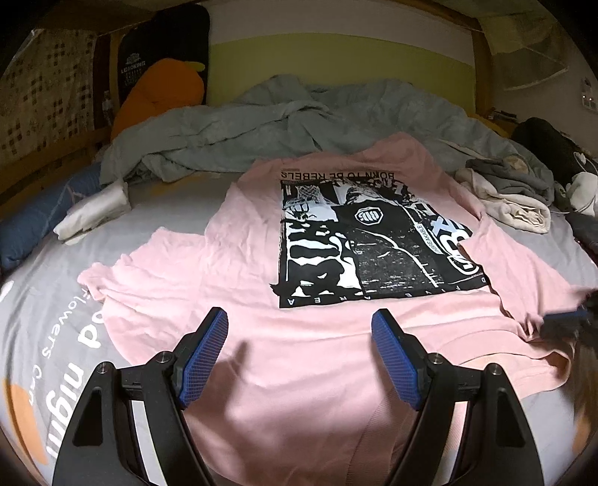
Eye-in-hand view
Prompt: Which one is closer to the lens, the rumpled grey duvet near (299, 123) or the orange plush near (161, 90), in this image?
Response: The rumpled grey duvet is in front.

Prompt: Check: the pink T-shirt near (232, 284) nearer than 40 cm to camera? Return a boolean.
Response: true

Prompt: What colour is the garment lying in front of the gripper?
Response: Light pink

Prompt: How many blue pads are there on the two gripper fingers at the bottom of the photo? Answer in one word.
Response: Two

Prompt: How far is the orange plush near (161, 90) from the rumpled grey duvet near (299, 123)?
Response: 67.2 cm

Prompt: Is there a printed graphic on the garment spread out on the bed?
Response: Yes, there is.

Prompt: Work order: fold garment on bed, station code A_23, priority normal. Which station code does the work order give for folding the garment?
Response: The work order gives station code A_23.

